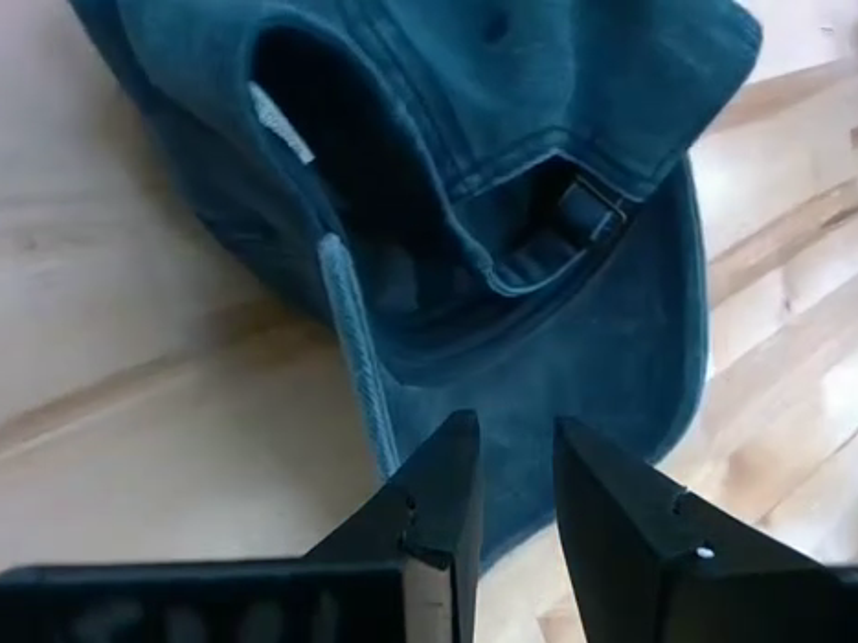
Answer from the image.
(1) Which of the hat @ <508, 173> or the small sewn label @ <270, 118> would a right-to-left scan of the image pass over second?
Solution: the small sewn label
(2) Sorting items by how far they are from the camera, farthest first, does the hat @ <508, 173> come after the small sewn label @ <270, 118>?
Solution: no
(3) If the two objects were actually the same size, which would look bigger in the image, the small sewn label @ <270, 118> or the hat @ <508, 173>?
Solution: the small sewn label
(4) If a text caption were centered exactly between the hat @ <508, 173> and the small sewn label @ <270, 118>, on which side of the caption would the hat @ <508, 173> be: right or left?
Solution: right
